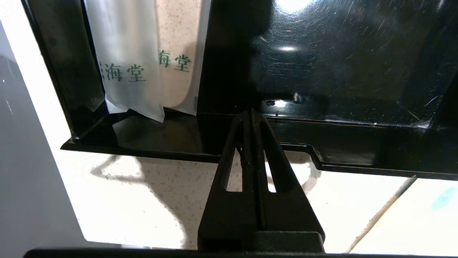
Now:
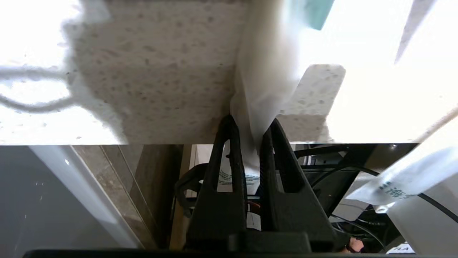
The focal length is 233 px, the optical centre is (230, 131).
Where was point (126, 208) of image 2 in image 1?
out of view
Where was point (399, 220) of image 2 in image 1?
out of view
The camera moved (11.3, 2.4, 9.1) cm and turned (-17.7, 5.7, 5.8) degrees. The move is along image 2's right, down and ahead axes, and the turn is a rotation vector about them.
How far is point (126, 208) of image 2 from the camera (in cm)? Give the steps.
Same point in image 1: out of view, so can't triangulate
Estimated depth: about 67.6 cm
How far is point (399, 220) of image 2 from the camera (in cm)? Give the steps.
Same point in image 1: out of view, so can't triangulate
Estimated depth: about 35.6 cm
